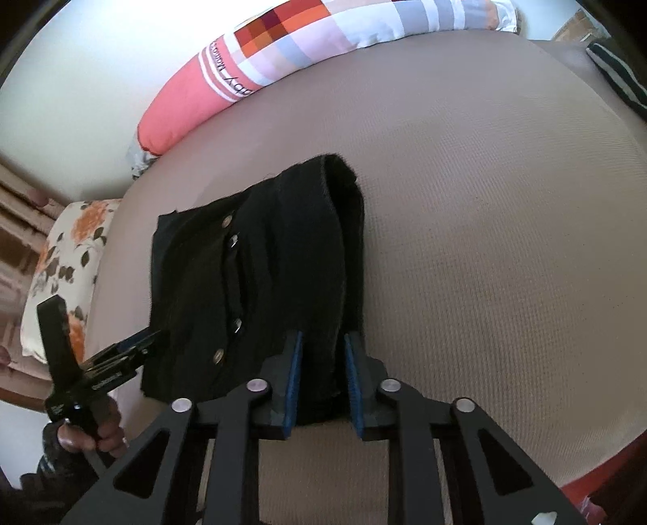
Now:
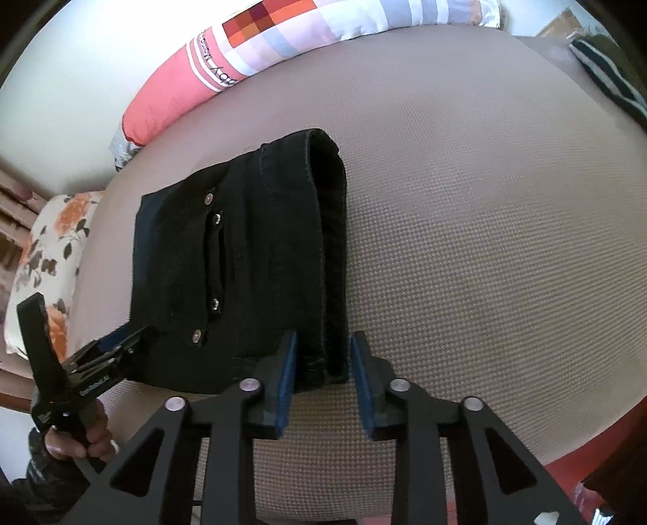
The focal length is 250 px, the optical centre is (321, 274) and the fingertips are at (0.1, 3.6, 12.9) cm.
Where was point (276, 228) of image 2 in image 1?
[297, 254]
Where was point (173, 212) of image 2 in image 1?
[190, 234]
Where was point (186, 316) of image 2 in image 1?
[205, 332]
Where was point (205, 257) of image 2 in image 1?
[223, 278]
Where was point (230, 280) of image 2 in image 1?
[252, 304]
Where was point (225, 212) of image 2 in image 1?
[242, 234]
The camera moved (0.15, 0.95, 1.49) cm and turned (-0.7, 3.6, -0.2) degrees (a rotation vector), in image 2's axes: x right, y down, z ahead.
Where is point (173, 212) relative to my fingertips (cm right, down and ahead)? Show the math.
In image 1: (190, 234)
Lens distortion: too large to triangulate
Depth by eye ≈ 20.6 cm
Right of the camera ≈ -14.3 cm
Down from the camera ≈ -6.0 cm
Offset = (right, down, depth) - fingertips = (-14.3, -6.0, 20.6) - (0.1, 3.6, 12.9) = (-14.4, -9.6, 7.7) cm
Between the fingers? no
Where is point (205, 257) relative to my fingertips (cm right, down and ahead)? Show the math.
In image 1: (223, 278)
Lens distortion: too large to triangulate
Depth by eye ≈ 17.3 cm
Right of the camera ≈ -8.7 cm
Down from the camera ≈ -1.3 cm
Offset = (right, down, depth) - fingertips = (-8.7, -1.3, 17.3) - (0.1, 3.6, 12.9) = (-8.8, -4.9, 4.4) cm
Between the fingers? no
